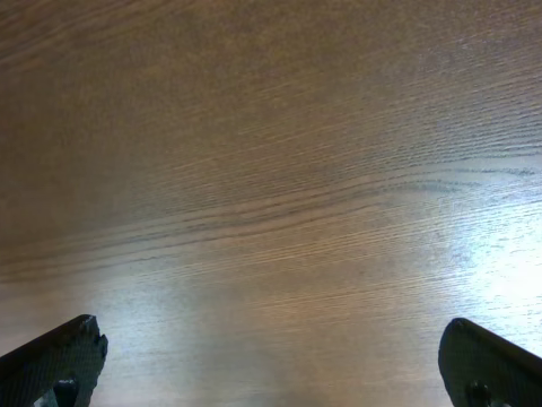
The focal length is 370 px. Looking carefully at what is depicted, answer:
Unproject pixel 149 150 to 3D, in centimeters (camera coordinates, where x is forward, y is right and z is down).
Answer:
(28.2, -9.4, -4.1)

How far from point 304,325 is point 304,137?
0.17m

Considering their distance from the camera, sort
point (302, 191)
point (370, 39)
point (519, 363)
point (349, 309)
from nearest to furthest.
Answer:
point (519, 363), point (370, 39), point (302, 191), point (349, 309)

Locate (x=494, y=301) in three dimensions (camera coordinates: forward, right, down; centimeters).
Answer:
(29.5, 18.1, 7.9)

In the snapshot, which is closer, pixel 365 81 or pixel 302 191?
pixel 365 81

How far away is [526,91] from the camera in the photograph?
231mm

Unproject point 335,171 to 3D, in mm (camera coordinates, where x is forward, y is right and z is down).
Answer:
(269, 48, -24)

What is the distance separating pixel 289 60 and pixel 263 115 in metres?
0.04

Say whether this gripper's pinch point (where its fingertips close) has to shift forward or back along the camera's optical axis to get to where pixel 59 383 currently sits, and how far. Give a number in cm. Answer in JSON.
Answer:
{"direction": "back", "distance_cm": 1.8}

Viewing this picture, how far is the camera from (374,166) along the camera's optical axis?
0.26 m

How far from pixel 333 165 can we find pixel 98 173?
18.8 cm

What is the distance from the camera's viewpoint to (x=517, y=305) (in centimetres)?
29.4

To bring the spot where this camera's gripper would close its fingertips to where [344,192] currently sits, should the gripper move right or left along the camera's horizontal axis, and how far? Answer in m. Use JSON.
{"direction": "right", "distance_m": 0.056}

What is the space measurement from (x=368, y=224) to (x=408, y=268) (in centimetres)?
5.1

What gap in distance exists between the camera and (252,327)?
0.34 m

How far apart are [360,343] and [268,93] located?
0.23 meters

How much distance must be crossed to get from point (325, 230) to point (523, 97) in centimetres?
15.9

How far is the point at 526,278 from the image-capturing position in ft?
0.93

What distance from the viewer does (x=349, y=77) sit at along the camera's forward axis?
0.24m

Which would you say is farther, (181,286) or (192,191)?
(181,286)

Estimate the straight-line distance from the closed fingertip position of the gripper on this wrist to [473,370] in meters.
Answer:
0.05

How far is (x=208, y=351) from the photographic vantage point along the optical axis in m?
0.36

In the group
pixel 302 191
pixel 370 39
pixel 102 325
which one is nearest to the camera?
pixel 370 39

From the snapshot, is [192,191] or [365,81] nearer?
[365,81]

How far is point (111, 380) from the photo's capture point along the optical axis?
15.74 inches

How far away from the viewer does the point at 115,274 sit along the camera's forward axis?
33.7 cm

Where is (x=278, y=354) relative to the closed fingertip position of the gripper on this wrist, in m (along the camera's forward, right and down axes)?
(0.256, 0.007, 0.110)
